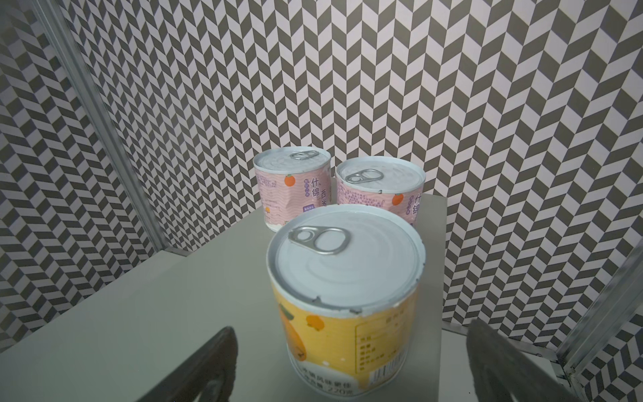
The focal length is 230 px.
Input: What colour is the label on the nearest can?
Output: Yellow-orange.
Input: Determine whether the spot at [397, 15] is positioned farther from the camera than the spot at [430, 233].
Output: Yes
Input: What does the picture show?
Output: Pull-tab cans stand on a plain grey surface, with black, grey and white patterned walls behind them and dark gripper fingers at the bottom edge.
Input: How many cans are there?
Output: There are three cans.
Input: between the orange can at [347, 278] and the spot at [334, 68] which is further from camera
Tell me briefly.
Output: The more distant is the spot at [334, 68].
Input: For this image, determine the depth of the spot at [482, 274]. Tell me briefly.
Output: Estimated at 0.466 m.
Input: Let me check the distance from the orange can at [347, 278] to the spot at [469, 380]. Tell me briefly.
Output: It's about 0.505 m.
